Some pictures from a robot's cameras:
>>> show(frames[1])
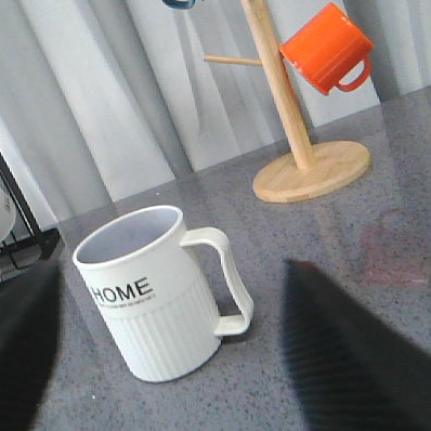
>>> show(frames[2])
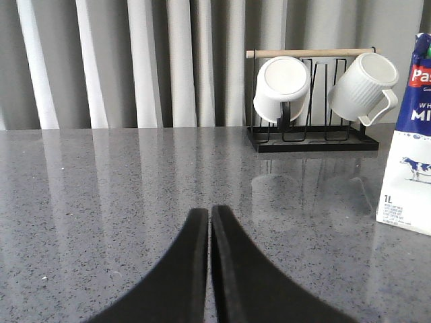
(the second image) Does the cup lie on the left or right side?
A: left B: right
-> B
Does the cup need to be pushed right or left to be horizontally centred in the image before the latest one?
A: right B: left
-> A
